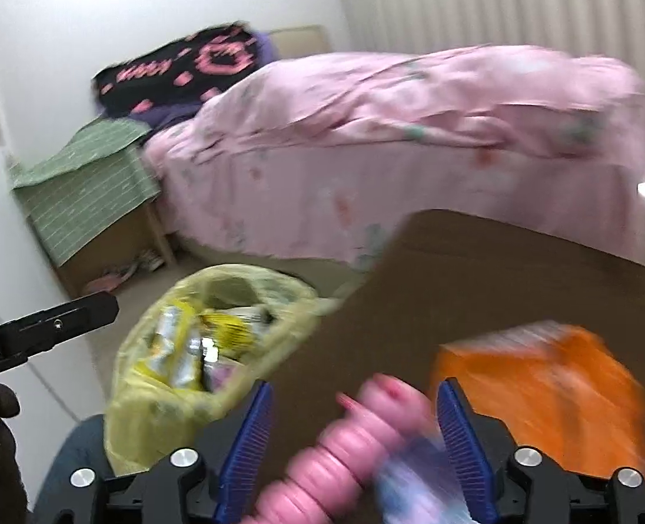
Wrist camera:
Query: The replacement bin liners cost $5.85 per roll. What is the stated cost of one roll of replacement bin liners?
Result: The stated cost is $5.85 per roll.
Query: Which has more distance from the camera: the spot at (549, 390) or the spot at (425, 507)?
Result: the spot at (549, 390)
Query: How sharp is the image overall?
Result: The image is somewhat blurry, with noticeable softness across much of the scene.
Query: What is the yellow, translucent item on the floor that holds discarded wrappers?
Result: A lined waste bin
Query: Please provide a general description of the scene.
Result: The photo shows a bedroom with a bed covered in pink floral bedding and a dark pillow with pink markings. A lined bin stands on the floor beside a brown surface, on which a pink ribbed object and an orange package are visible. Black gripper jaws with blue ridged pads extend into the foreground.
